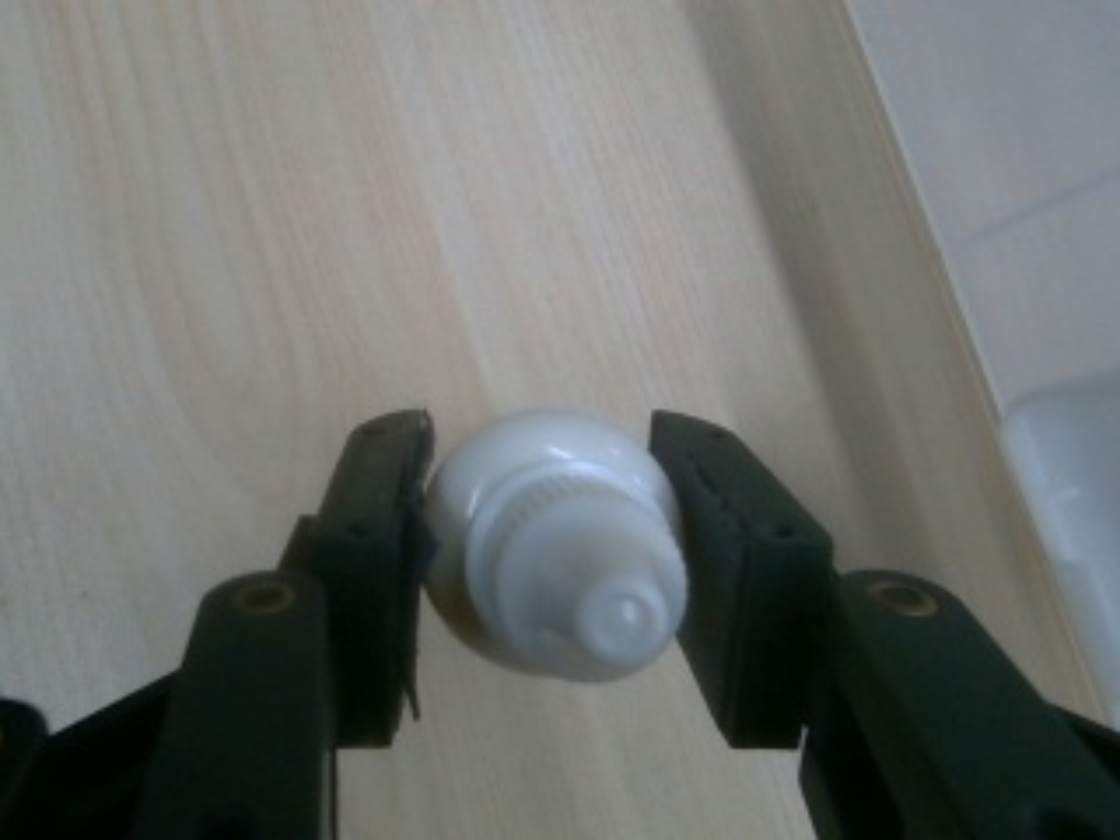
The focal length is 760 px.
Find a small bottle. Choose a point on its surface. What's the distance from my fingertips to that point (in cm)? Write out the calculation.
Where the fingertips would meet: pixel (524, 464), depth ≈ 11.2 cm
Small bottle: pixel (554, 582), depth ≈ 7.3 cm
Ahead = object depth − fingertip depth = 7.3 − 11.2 = -3.9 cm
Right of the fingertips ≈ 0.0 cm
Down from the fingertips ≈ 0.9 cm
Total distance = √(ahead² + right² + down²) = √((-3.9)² + 0.0² + 0.9²) = 4.0 cm
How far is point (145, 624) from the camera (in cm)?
15.0
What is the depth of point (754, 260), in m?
0.160
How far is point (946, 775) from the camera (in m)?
0.049
